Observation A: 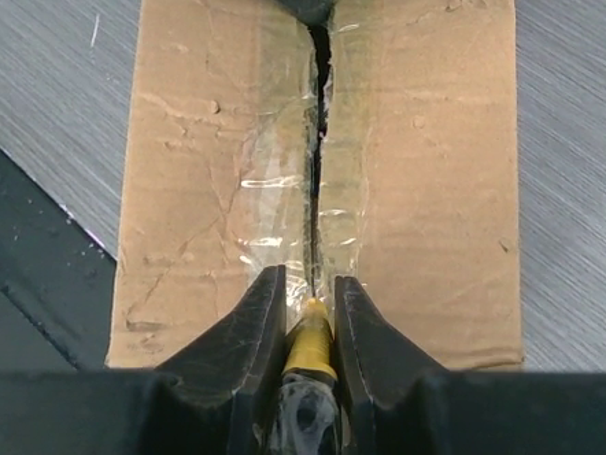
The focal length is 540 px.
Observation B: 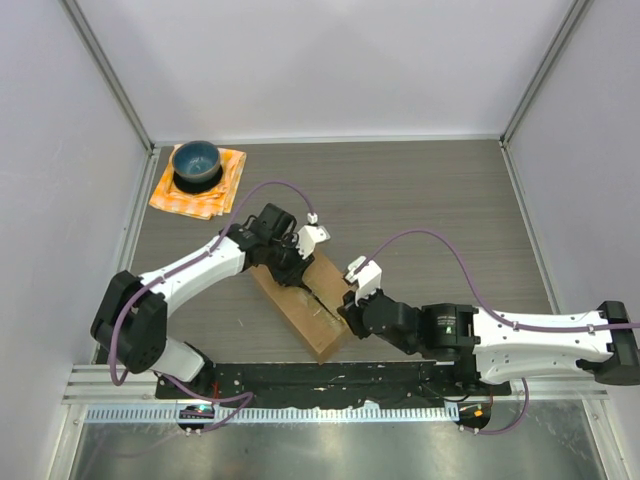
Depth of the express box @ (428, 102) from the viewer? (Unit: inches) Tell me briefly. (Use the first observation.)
Depth: 8.5 inches.
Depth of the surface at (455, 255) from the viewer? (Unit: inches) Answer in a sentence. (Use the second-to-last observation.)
It's 8.1 inches away.
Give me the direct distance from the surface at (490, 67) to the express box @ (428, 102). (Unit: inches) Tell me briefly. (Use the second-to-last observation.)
Roughly 1.1 inches in a straight line.
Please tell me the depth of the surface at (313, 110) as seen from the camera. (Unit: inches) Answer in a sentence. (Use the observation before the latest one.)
It's roughly 8.8 inches from the lens.
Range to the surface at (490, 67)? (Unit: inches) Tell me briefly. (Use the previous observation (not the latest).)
About 8.5 inches from the camera.
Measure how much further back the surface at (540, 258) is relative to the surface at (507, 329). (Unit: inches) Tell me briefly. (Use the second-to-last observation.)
3.9 inches farther.
